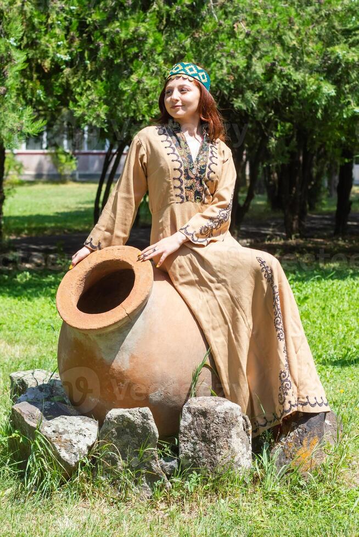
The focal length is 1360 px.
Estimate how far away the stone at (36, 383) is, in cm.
804.2
